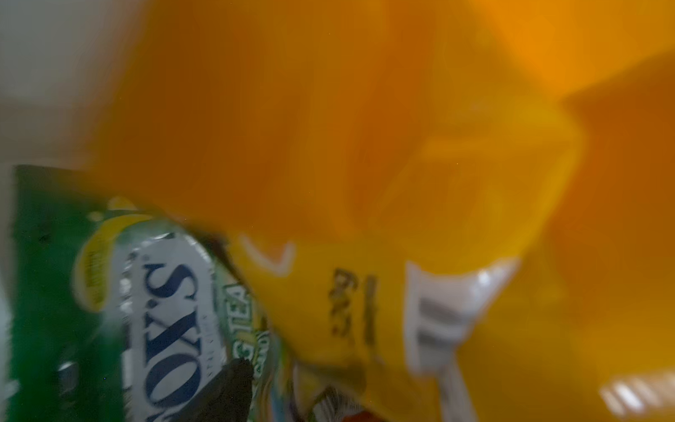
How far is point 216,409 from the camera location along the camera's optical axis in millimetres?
77

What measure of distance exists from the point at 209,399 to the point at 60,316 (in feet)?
0.206

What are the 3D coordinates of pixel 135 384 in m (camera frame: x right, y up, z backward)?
(-0.074, -0.060, -0.108)

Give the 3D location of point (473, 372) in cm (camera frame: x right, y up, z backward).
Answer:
(3.6, -3.9, -7.0)

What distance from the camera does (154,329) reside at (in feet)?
0.367

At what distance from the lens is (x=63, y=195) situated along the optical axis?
102 mm

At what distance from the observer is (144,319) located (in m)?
0.111

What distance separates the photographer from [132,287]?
4.33 inches

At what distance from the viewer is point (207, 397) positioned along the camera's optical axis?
7.6 cm

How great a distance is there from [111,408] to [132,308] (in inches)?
1.26

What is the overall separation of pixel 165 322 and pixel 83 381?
26mm

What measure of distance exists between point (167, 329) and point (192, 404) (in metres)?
0.049

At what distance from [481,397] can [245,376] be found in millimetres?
72

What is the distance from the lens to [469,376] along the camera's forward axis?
7.0cm

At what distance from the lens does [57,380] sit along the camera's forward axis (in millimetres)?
96

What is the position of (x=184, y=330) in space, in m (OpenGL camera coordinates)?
(-0.060, -0.044, -0.115)

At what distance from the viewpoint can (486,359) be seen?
0.070m

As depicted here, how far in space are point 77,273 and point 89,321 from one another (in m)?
0.016
